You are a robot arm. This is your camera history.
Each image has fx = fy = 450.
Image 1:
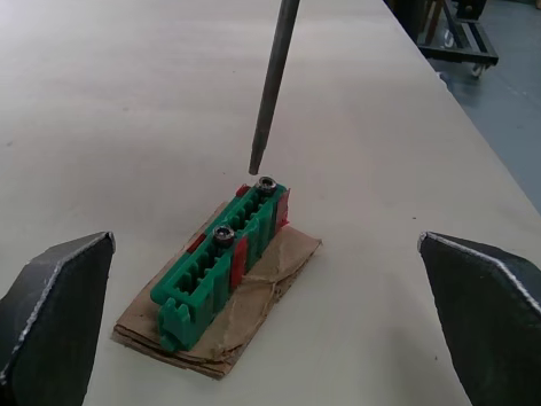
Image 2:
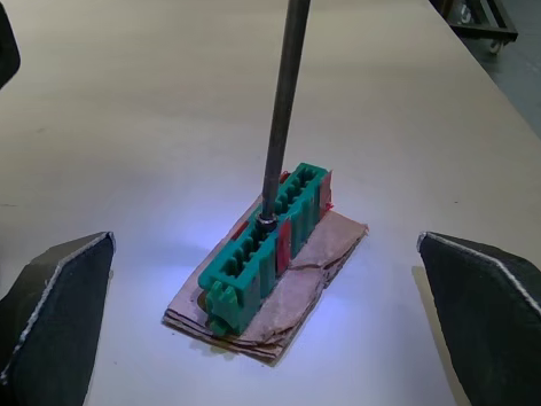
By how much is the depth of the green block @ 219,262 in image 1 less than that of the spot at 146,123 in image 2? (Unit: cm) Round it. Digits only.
6

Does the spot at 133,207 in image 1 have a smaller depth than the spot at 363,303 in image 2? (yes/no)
No

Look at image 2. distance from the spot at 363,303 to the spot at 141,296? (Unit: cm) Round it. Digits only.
5

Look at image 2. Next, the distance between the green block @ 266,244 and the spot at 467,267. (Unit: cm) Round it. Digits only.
4

